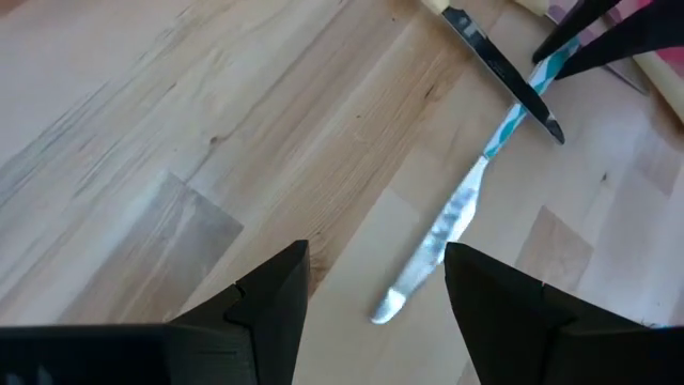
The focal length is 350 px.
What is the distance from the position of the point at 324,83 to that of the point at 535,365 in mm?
154

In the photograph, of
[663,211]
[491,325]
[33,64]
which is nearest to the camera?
[491,325]

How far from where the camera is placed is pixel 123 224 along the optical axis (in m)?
0.142

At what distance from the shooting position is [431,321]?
174 mm

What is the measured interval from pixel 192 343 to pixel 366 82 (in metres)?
0.168

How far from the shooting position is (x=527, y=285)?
0.074 metres

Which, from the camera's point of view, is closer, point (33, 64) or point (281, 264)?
point (281, 264)

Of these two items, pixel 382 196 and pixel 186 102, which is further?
pixel 382 196

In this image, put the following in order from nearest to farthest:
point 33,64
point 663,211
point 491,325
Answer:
1. point 491,325
2. point 33,64
3. point 663,211

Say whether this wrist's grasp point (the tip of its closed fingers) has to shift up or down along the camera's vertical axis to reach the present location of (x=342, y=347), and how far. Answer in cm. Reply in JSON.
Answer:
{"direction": "down", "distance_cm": 5.1}

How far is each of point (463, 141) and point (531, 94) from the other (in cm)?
5.9

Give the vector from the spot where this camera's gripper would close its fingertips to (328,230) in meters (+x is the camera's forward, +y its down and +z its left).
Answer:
(0.057, -0.002, 0.018)

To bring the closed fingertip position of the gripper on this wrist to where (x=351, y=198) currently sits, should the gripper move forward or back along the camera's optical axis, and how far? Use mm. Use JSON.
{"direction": "forward", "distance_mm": 64}

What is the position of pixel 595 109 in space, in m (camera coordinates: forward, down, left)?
(0.237, -0.060, -0.173)

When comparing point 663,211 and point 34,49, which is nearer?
point 34,49

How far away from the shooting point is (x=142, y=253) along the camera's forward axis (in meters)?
0.142

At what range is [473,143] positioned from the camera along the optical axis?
0.201m

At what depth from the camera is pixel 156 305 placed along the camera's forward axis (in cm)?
14.0

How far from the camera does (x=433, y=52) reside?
20.4cm

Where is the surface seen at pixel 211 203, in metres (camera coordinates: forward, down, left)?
(0.153, 0.004, 0.060)

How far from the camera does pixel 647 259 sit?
0.226 meters

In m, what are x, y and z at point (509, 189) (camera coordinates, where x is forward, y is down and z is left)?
(0.203, -0.003, -0.096)

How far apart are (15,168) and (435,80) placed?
20.2cm

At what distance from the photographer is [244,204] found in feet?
0.517

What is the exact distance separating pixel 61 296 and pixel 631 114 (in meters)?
0.349

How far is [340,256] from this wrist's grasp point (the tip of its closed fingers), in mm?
59

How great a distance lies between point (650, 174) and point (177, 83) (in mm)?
306
